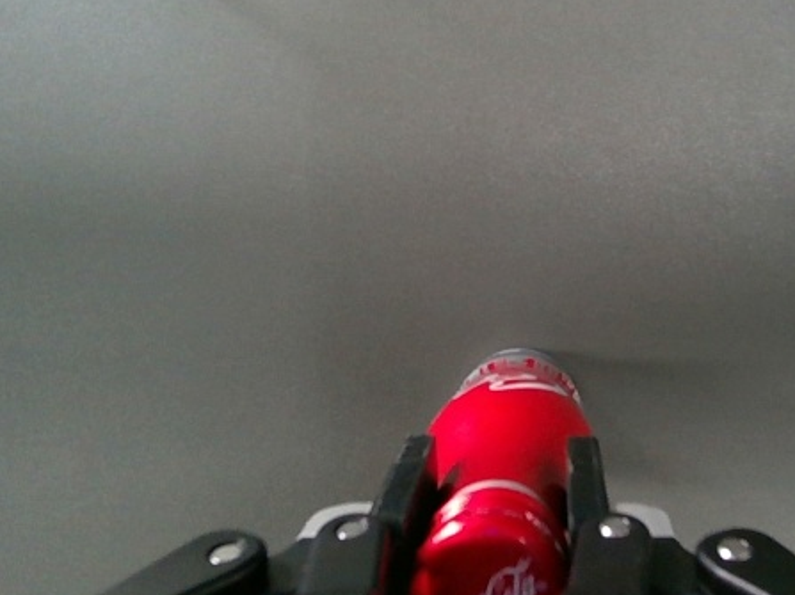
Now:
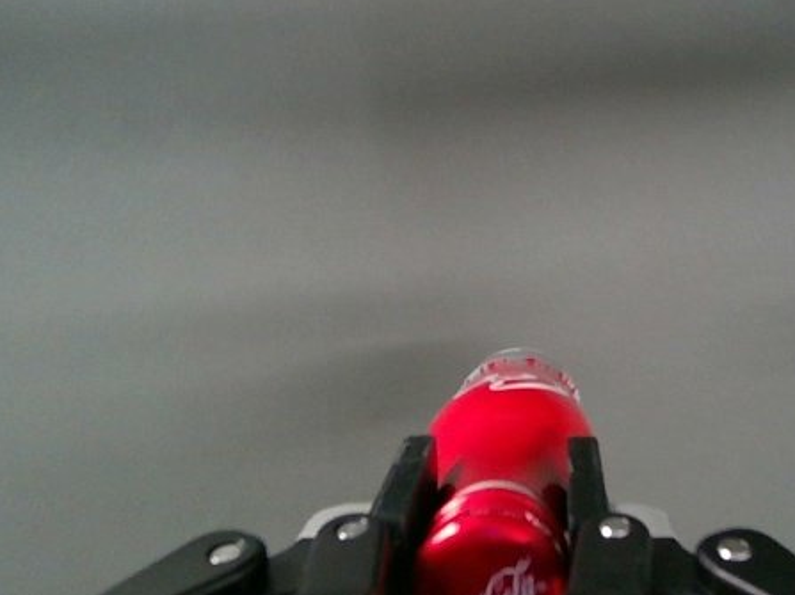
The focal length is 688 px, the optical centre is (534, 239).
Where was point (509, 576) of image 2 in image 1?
moved
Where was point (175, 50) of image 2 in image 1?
[13, 261]
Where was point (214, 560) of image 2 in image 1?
on the gripper
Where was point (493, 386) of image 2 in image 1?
moved
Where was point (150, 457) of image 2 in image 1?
out of view
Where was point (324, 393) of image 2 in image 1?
out of view
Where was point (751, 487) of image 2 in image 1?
out of view
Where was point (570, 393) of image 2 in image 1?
moved
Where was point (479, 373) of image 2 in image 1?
moved
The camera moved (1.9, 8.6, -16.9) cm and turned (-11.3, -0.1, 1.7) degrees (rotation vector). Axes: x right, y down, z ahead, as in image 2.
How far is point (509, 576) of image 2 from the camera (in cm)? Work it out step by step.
In image 1: it moved, so can't triangulate
Depth ≈ 10.8 cm
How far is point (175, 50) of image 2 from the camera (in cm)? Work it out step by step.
In image 1: (13, 261)
Lens distortion: small
With the camera's turn undone = (13, 261) rotated by (11.3, 0.1, -1.7) degrees = (8, 140)
Shift in x = 8 − 175 = -167 px
Pixels from centre = 8 − 534 = -526 px
Depth = (focal length × move right − pixels from centre × move ahead) ÷ shift = (688 × 1.9 − (-526) × (-16.9)) ÷ (-167) = (1307.2 − 8889.4) ÷ (-167) = -7582.2 ÷ (-167) = 45.4 cm
